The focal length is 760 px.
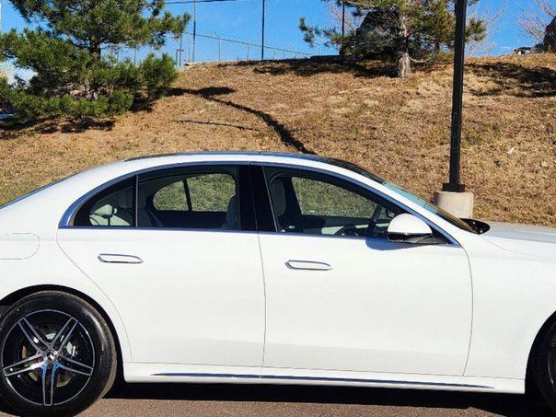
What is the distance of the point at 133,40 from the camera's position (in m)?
19.5

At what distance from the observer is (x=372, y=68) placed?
23290 millimetres

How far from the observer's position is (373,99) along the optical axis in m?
20.2

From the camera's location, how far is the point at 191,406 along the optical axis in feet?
15.1

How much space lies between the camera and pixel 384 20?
68.2 ft

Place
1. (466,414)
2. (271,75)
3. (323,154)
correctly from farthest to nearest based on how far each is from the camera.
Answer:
1. (271,75)
2. (323,154)
3. (466,414)

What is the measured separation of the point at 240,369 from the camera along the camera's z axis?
4.26 metres

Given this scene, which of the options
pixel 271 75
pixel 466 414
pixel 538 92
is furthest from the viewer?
pixel 271 75

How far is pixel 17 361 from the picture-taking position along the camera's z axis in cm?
433

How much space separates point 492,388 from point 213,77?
21789 mm

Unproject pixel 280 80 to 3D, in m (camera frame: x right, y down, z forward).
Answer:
(0.07, -4.01, 23.66)

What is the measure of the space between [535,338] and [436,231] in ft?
2.54

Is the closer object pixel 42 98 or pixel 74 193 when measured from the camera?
pixel 74 193

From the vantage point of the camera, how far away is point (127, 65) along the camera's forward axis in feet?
65.1

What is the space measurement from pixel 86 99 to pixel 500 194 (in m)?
10.8

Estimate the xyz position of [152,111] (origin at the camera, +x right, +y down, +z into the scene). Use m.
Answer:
(-3.50, -2.71, 21.26)

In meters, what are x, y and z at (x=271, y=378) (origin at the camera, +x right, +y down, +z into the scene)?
(-0.04, 0.94, 4.27)

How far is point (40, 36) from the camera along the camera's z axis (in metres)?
18.7

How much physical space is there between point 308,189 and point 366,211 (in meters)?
0.37

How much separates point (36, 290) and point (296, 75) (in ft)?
66.6

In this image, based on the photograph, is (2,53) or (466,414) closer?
(466,414)

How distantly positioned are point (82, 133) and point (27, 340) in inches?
644
